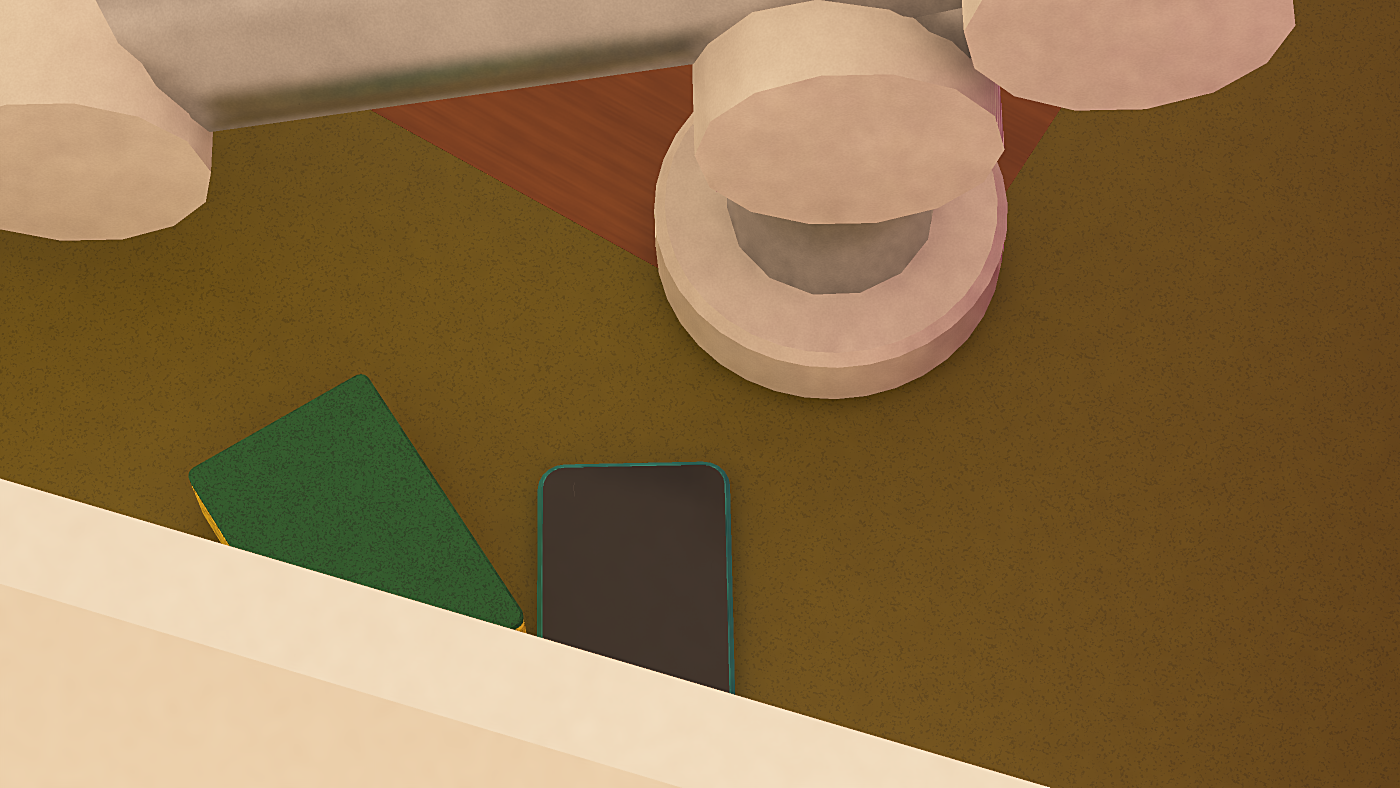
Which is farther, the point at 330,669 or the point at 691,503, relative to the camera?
the point at 691,503

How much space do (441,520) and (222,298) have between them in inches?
5.58

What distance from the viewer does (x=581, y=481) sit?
1.13m

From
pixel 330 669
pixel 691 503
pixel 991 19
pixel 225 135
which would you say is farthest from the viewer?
pixel 225 135

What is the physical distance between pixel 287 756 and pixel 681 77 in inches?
24.01

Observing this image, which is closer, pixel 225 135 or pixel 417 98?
pixel 417 98

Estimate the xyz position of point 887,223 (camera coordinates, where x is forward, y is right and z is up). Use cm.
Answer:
(108.8, 6.6, 6.0)

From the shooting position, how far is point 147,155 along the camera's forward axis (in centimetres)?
106.5

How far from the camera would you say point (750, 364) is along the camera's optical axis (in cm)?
113.4

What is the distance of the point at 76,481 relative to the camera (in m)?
1.14

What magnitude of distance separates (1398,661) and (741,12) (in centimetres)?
34.3

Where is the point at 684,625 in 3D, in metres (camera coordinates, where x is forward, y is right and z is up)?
(1.103, -0.005, -0.082)

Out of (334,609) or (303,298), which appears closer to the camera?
(334,609)

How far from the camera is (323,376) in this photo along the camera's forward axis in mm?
1154

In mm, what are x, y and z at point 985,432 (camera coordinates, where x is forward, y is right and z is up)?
(1142, 105, -14)

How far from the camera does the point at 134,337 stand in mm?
1162

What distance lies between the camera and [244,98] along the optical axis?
105.0cm

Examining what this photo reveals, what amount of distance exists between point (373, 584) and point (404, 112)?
0.21m

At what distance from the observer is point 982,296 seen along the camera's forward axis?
3.724 ft

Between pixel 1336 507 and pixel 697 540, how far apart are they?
23.3 centimetres

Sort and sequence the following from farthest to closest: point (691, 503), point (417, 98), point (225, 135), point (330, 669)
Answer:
point (225, 135) > point (691, 503) > point (417, 98) > point (330, 669)

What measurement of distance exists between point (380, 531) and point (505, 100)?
0.20 meters

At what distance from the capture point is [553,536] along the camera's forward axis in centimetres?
111.8
